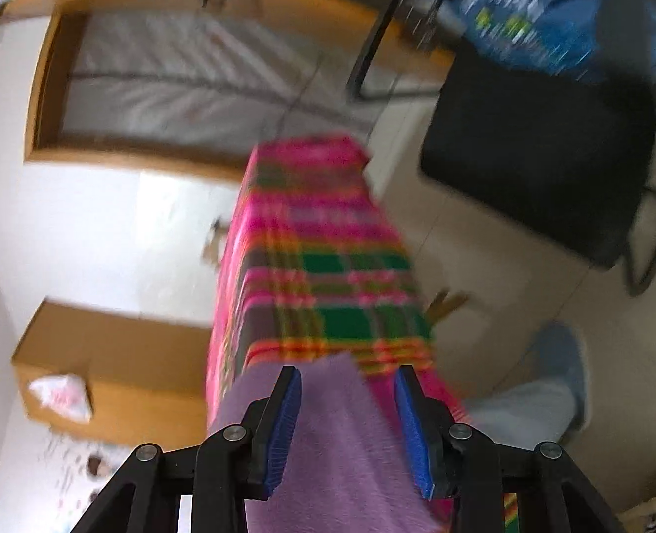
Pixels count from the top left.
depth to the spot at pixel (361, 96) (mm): 516
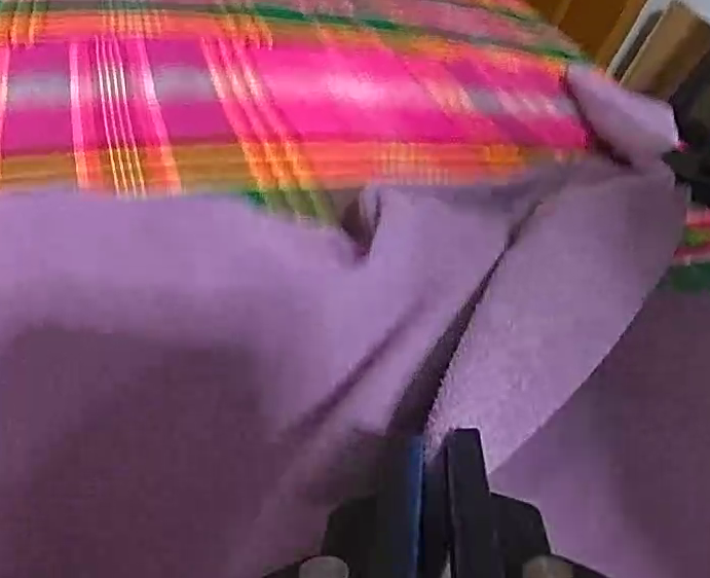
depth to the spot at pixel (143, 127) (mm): 271
